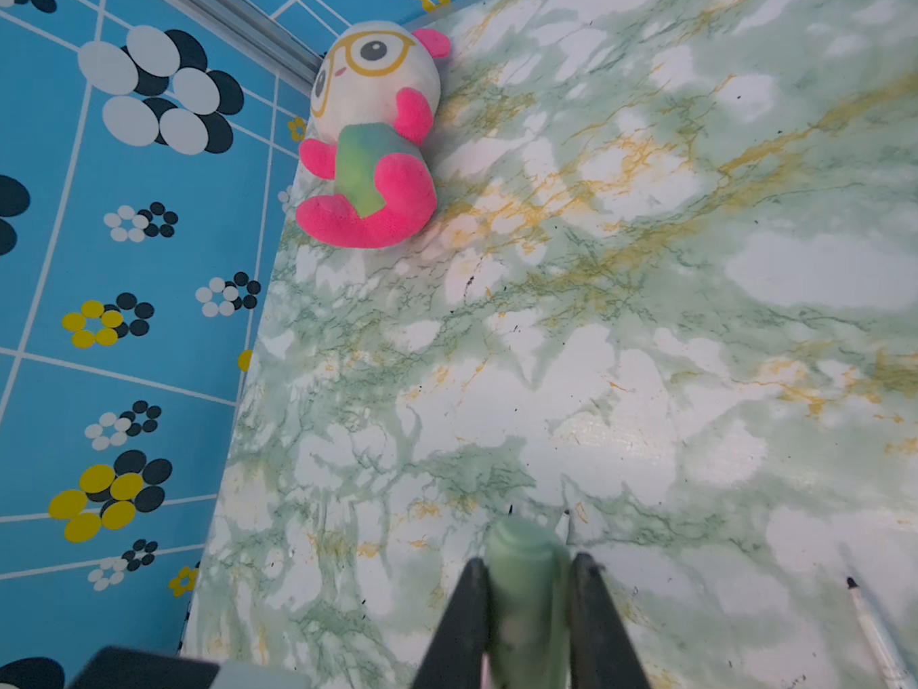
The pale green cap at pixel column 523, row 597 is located 1.2 centimetres from the end effector's fingertips.
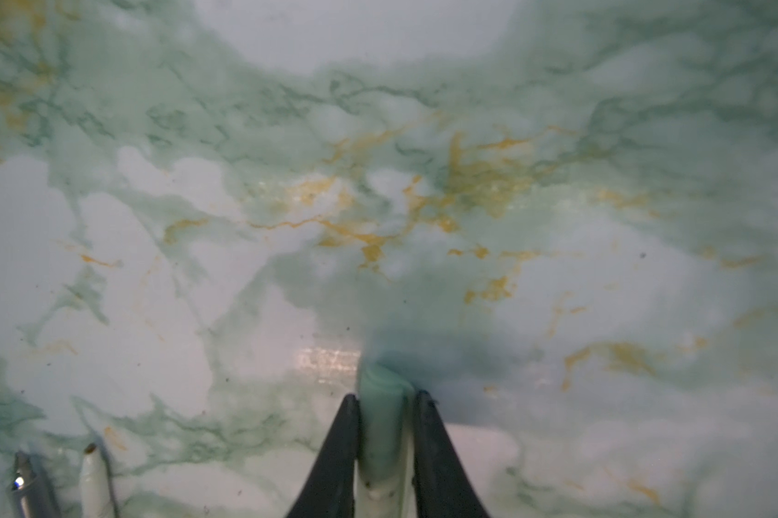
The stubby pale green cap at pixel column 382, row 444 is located 1.0 centimetres from the end effector's fingertips.
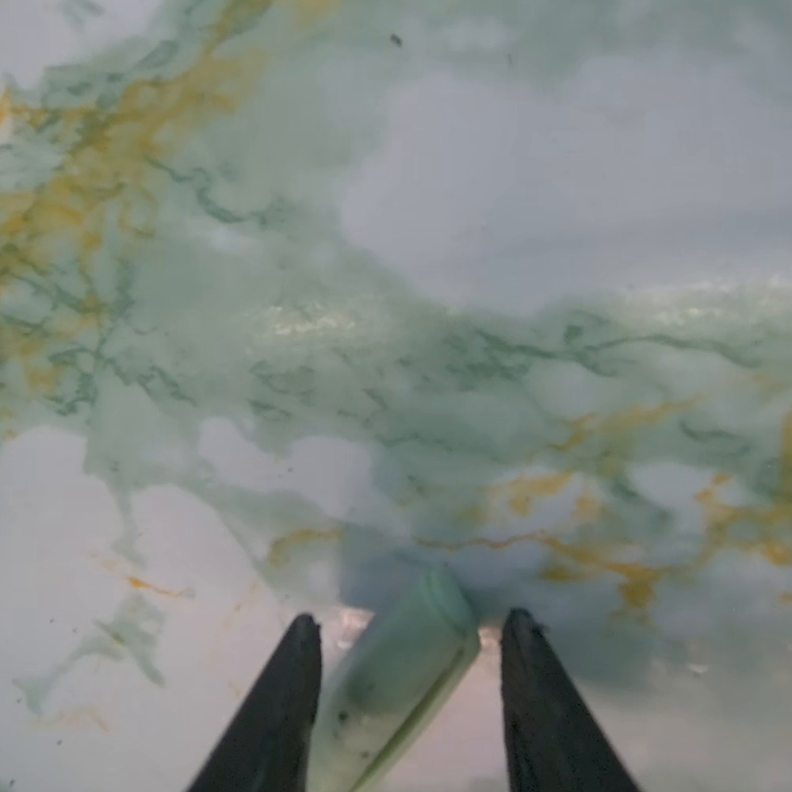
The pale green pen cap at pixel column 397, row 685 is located 0.6 centimetres from the end effector's fingertips.
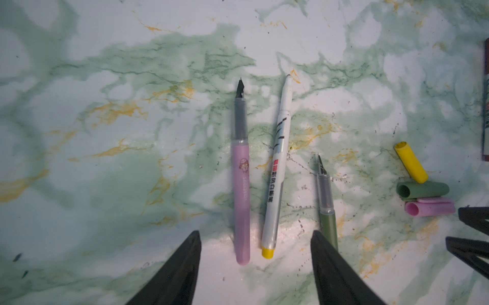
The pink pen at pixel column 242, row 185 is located 3.4 centimetres from the end effector's fingertips.
